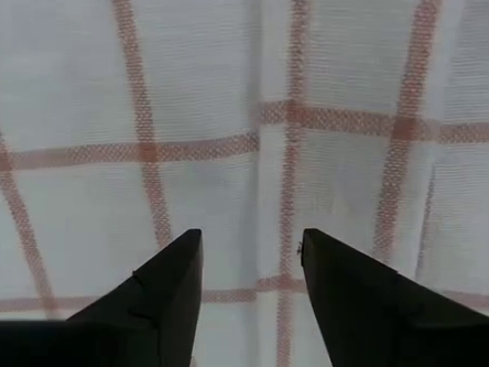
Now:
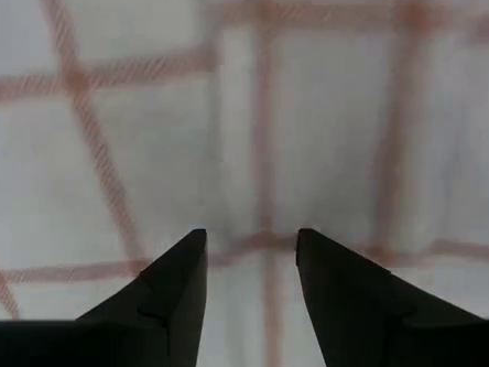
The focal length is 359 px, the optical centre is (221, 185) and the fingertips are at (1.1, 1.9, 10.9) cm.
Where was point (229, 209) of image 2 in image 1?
[257, 255]
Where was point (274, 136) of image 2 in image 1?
[297, 202]
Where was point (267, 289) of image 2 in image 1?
[282, 322]
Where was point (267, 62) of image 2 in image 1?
[295, 149]
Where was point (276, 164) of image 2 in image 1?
[297, 222]
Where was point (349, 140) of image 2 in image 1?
[354, 210]
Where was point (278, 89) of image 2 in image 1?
[302, 169]
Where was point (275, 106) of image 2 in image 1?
[299, 180]
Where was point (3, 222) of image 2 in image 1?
[65, 256]
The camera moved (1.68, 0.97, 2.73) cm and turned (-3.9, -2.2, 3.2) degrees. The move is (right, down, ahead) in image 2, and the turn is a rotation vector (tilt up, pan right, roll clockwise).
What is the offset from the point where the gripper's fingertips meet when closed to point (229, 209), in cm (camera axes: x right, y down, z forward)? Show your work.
Same point in image 1: (257, 255)
Lens distortion: small
Without the rotation = (257, 255) rotated by (3.9, 2.2, -3.2) degrees = (274, 228)
Parallax in x = 274 - 229 = 45 px
Pixels from centre = 274 - 221 = 53 px
Depth = (focal length * move right - pixels from centre * move ahead) / parallax = (359 * 1.68 - 53 * 2.73) / 45 = (603.12 - 144.69) / 45 = 458.43 / 45 = 10.2 cm
Right of the camera = (x - centre x) * depth / focal length = (229 - 221) * 10.2 / 359 = 0.2 cm
Down from the camera = (y - centre y) * depth / focal length = (209 - 185) * 10.2 / 359 = 0.7 cm
From the fingertips = (right, down, depth) - fingertips = (0.2, 0.7, 10.2) - (1.1, 1.9, 10.9) = (-0.9, -1.2, -0.7) cm
If I closed now, would that point be between the fingertips? maybe
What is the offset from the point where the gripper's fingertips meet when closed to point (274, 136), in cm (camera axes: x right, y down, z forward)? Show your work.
Same point in image 1: (297, 202)
Lens distortion: small
Without the rotation = (297, 202) rotated by (3.9, 2.2, -3.2) degrees = (312, 173)
Parallax in x = 312 - 274 = 38 px
Pixels from centre = 312 - 221 = 91 px
Depth = (focal length * move right - pixels from centre * move ahead) / parallax = (359 * 1.68 - 91 * 2.73) / 38 = (603.12 - 248.43) / 38 = 354.69 / 38 = 9.3 cm
Right of the camera = (x - centre x) * depth / focal length = (274 - 221) * 9.3 / 359 = 1.4 cm
Down from the camera = (y - centre y) * depth / focal length = (136 - 185) * 9.3 / 359 = -1.3 cm
From the fingertips = (right, down, depth) - fingertips = (1.4, -1.3, 9.3) - (1.1, 1.9, 10.9) = (0.3, -3.2, -1.6) cm
If I closed now, would that point be between the fingertips? no
